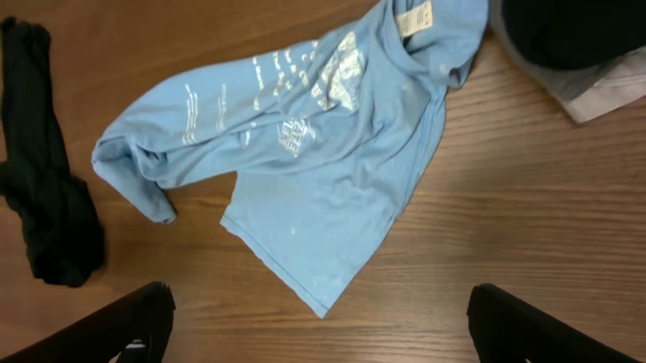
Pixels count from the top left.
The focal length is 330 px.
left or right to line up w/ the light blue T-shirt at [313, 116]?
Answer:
Left.
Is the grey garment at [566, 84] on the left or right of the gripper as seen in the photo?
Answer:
Right.
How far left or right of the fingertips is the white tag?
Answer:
90 mm to the right.
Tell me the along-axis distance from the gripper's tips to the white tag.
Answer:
277 mm.
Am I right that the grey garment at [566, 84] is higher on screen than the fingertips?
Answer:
Yes.
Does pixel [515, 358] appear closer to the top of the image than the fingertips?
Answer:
No.
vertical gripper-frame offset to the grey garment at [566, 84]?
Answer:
33 mm up.
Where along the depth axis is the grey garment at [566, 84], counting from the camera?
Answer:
261 mm.
